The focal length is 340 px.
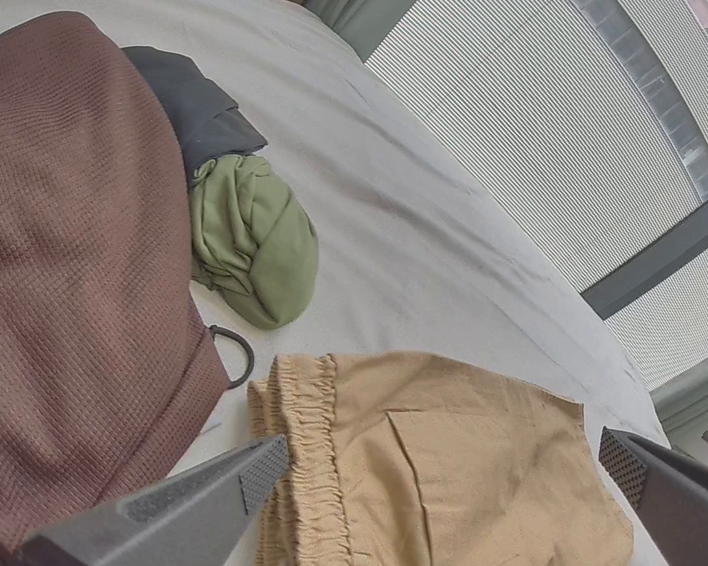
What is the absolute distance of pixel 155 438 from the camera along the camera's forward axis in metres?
0.139

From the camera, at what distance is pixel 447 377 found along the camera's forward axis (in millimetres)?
267

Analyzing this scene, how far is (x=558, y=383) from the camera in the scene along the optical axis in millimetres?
466

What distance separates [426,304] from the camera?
36.6 cm

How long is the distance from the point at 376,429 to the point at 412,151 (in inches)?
23.73

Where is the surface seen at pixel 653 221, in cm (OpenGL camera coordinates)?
(121.2, 25.2, -100.6)

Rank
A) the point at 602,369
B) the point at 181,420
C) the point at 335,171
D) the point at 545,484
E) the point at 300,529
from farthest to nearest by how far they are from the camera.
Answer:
the point at 602,369 > the point at 335,171 > the point at 545,484 > the point at 181,420 > the point at 300,529

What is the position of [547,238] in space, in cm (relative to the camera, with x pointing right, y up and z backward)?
(77.2, 18.0, -119.1)

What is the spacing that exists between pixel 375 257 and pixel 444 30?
99.0 cm

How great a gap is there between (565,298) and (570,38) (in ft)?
2.864

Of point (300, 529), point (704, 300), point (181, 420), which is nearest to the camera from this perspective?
point (300, 529)

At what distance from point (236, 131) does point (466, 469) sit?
0.295 metres

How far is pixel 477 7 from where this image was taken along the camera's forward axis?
2.705 ft

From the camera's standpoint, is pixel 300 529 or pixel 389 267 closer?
pixel 300 529

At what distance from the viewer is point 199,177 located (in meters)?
0.211

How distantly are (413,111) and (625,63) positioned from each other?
77.2cm

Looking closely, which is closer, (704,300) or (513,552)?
(513,552)

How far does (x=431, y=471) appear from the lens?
7.27 inches

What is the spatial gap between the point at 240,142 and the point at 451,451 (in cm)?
26.8

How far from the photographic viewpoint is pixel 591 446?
1.333 ft

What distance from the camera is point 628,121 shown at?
0.847 meters

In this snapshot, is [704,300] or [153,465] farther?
[704,300]

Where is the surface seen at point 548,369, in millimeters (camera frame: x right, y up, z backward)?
(309, -145, -473)
